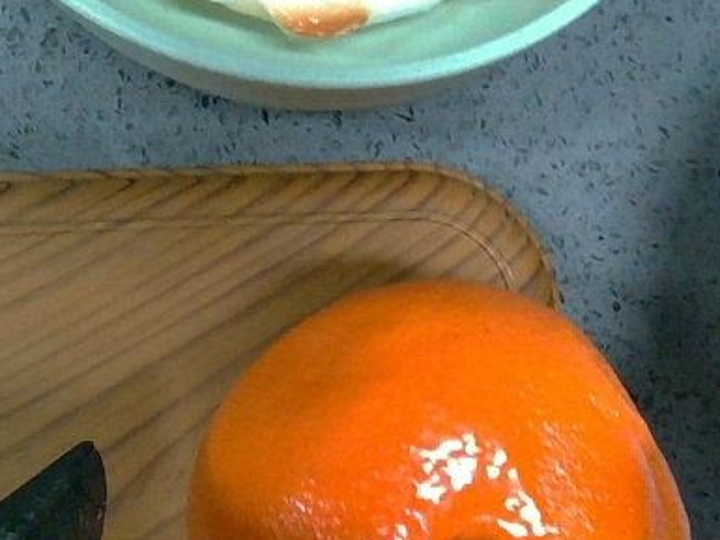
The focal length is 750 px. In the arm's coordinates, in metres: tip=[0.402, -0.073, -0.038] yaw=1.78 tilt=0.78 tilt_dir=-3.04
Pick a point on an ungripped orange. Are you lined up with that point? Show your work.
Ungripped orange: pixel (436, 524)
Spot straight below the gripper: (416, 473)
Error right in the image ≈ 0.000 m
Error up in the image ≈ -0.006 m
Image right, in the arm's axes = (cos(yaw), sin(yaw)) = (cos(1.78), sin(1.78)) = (-0.208, 0.978)
Image up, in the arm's axes = (-sin(yaw), cos(yaw)) = (-0.978, -0.208)
Move = error right · image right + error up · image up = 0.000 · (-0.208, 0.978) + (-0.006) · (-0.978, -0.208) = (0.006, 0.001) m
Target = tip + move = (0.402, -0.073) + (0.006, 0.001) = (0.408, -0.072) m
Length of the move = √(0.006² + 0.001²) = 0.006 m
Lined up (within 0.02 m)? 0.006 < 0.02, so yes
